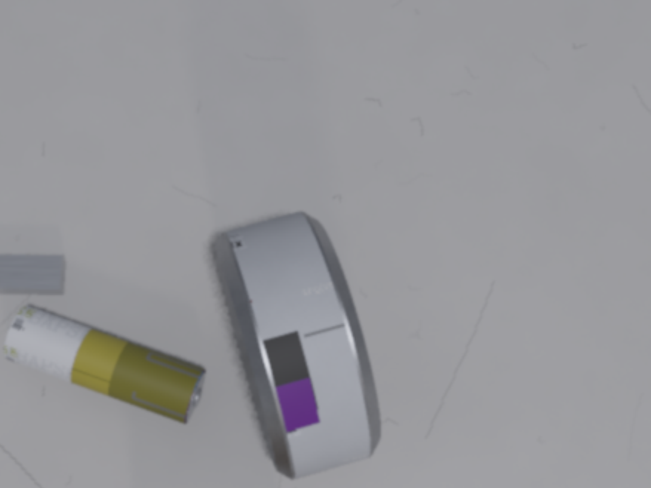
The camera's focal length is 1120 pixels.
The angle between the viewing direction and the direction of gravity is 17°.
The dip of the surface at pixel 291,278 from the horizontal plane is 18°.
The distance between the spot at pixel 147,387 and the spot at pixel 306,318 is 8.5cm.
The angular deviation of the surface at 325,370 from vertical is 67°.
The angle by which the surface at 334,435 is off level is 56°.
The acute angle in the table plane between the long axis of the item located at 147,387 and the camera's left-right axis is 19°.
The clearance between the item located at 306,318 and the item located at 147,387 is 1.4cm.
